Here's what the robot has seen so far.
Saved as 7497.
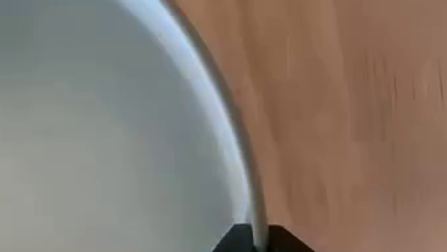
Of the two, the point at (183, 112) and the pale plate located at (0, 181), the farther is the pale plate located at (0, 181).
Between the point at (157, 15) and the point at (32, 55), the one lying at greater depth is the point at (32, 55).
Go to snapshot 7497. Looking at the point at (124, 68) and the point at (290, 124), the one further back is the point at (290, 124).
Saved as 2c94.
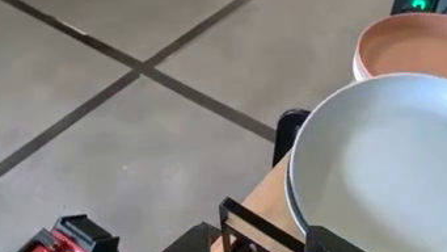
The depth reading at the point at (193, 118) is 2.031 m.
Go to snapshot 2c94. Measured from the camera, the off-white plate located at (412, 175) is 0.382 m away.
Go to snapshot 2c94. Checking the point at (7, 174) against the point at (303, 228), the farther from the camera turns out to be the point at (7, 174).
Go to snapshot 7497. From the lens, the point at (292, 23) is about 0.149 m away.
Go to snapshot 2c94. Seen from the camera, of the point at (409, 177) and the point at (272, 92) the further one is the point at (272, 92).
